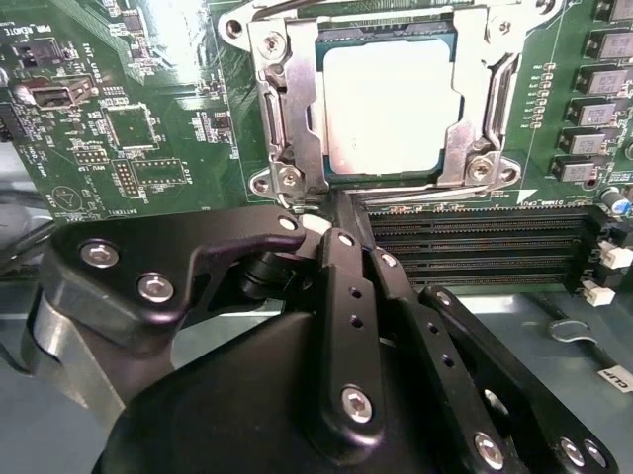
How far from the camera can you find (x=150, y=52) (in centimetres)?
13.1

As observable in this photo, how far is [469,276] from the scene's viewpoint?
0.177m

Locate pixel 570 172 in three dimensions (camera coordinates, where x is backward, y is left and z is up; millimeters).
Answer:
(-139, -92, 23)

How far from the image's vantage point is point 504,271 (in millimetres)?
173

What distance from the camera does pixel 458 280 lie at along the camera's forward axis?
0.179 metres

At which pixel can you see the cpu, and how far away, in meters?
[387, 104], 0.128 meters

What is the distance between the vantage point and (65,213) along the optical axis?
17.1cm

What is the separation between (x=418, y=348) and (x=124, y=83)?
130 mm

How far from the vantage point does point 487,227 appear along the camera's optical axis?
16.2 cm

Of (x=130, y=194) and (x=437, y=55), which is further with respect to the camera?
(x=130, y=194)

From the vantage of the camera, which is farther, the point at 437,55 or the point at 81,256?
the point at 437,55

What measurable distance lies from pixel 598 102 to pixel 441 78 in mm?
53

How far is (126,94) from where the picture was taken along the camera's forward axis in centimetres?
13.9

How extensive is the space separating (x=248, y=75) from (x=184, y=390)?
4.24 inches

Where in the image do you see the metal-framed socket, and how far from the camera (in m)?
(281, 149), 0.142 m

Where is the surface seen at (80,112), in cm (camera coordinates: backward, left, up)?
(-14.4, 8.7, 4.6)

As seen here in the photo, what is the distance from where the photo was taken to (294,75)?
12.6 centimetres

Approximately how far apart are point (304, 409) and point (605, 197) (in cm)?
14.8
